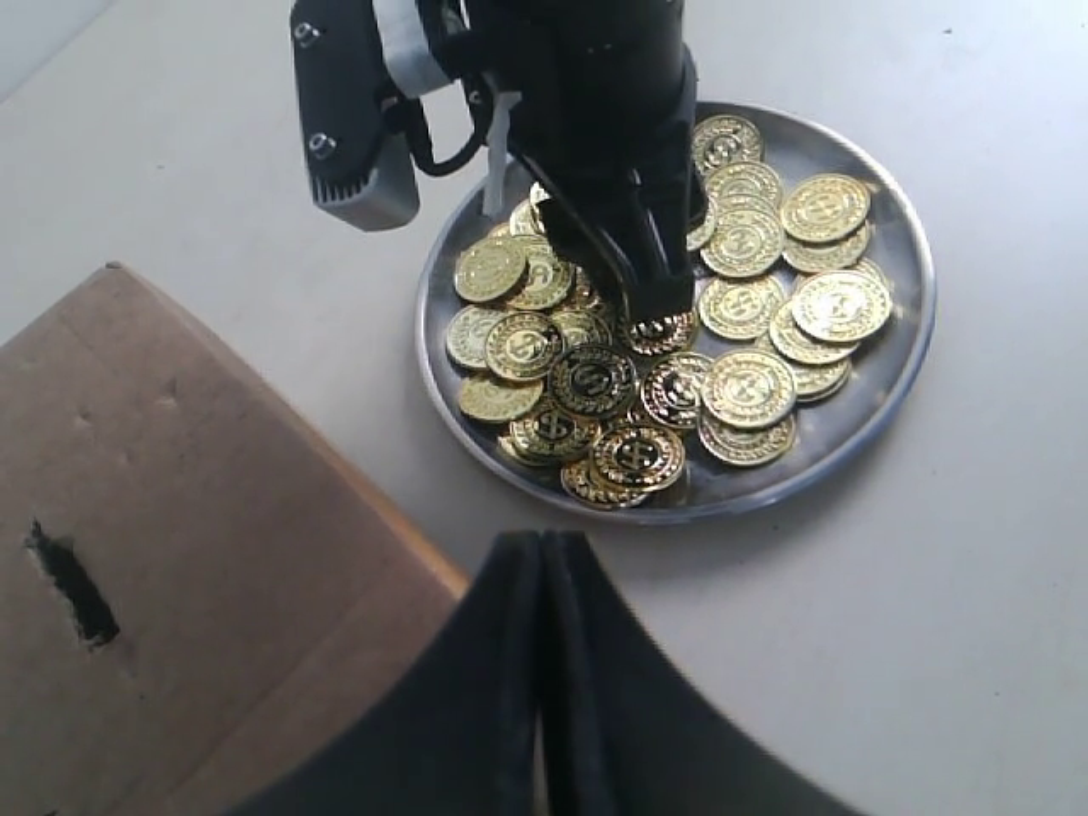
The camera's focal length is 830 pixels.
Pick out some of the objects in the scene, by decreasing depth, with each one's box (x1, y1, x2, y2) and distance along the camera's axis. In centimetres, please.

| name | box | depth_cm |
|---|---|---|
| gold coin | [692, 116, 763, 177] | 37.3 |
| gold coin | [704, 162, 782, 207] | 36.1 |
| gold coin | [454, 238, 527, 303] | 36.0 |
| gold coin | [702, 211, 784, 279] | 34.6 |
| gold coin | [782, 173, 870, 243] | 34.2 |
| gold coin | [484, 313, 564, 382] | 33.8 |
| gold coin | [699, 277, 785, 340] | 33.5 |
| gold coin | [784, 224, 872, 274] | 33.5 |
| gold coin | [459, 376, 542, 423] | 32.8 |
| gold coin | [547, 345, 638, 418] | 32.6 |
| gold coin | [768, 301, 857, 366] | 31.8 |
| gold coin | [641, 352, 712, 430] | 31.7 |
| gold coin | [790, 272, 892, 343] | 31.7 |
| gold coin | [508, 401, 600, 462] | 31.5 |
| gold coin | [702, 350, 796, 430] | 30.8 |
| gold coin | [592, 425, 685, 493] | 30.0 |
| gold coin | [561, 459, 649, 510] | 29.9 |
| gold coin | [699, 411, 797, 468] | 29.8 |
| round metal tray | [416, 104, 937, 525] | 29.3 |
| brown cardboard box | [0, 265, 464, 816] | 20.3 |

